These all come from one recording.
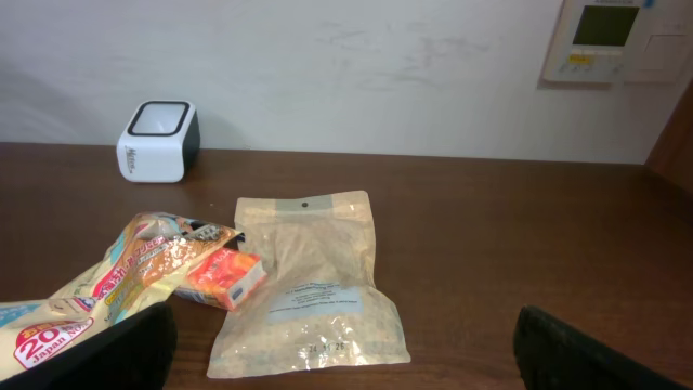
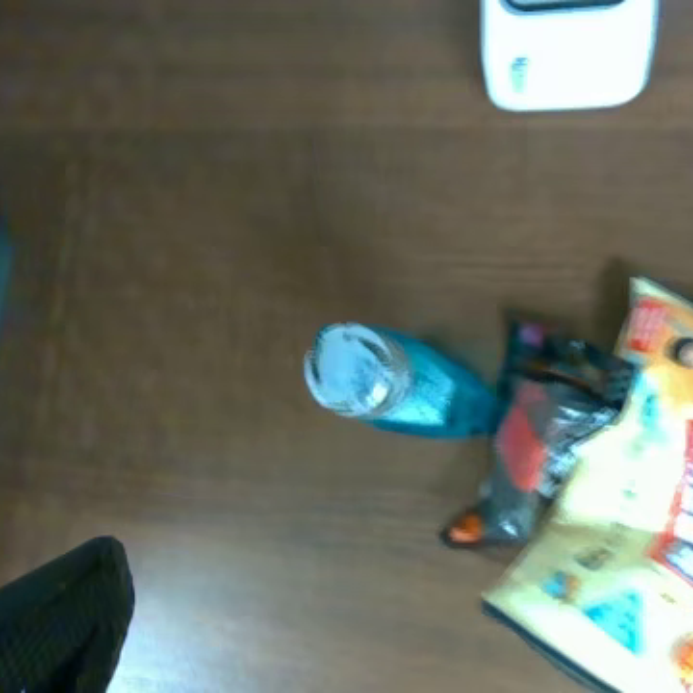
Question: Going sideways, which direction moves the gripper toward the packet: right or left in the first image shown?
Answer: left

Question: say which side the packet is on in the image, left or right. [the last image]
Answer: right

